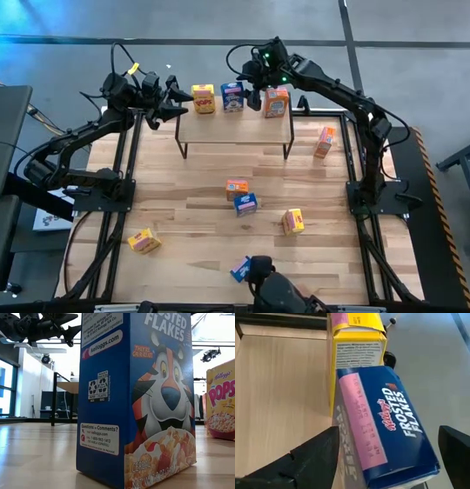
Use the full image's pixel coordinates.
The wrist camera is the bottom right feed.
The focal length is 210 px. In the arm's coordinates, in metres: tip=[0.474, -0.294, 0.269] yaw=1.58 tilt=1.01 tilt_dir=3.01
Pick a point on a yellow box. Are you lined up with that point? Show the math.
Yellow box: pixel (356, 322)
Going straight down, the gripper lands at: (391, 433)
Offset right in the image ≈ -0.024 m
Offset up in the image ≈ 0.080 m
Image right, in the arm's axes = (cos(yaw), sin(yaw)) = (cos(1.58), sin(1.58)) = (-0.009, 1.000)
Image up, in the arm's axes = (-sin(yaw), cos(yaw)) = (-1.000, -0.009)
Move = offset right * image right + offset up * image up = -0.024 * (-0.009, 1.000) + 0.080 * (-1.000, -0.009) = (-0.080, -0.025) m
New position = tip + move = (0.474, -0.294) + (-0.080, -0.025) = (0.394, -0.319) m
Length of the move = sqrt((-0.080)^2 + (-0.025)^2) = 0.084 m
Lined up (within 0.02 m)? 0.084 >= 0.02, so no
